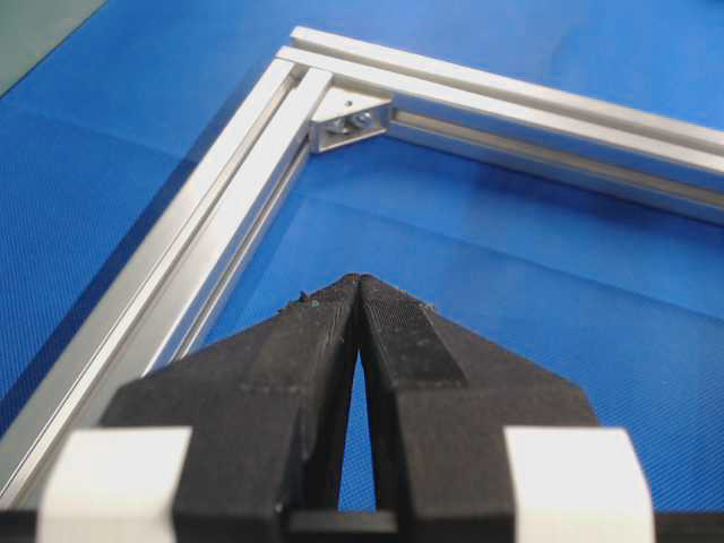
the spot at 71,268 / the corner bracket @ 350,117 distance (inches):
5.4
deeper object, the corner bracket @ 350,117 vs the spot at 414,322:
corner bracket @ 350,117
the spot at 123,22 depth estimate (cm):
39.9
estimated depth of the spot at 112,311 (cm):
23.8
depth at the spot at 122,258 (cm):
29.0
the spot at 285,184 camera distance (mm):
314
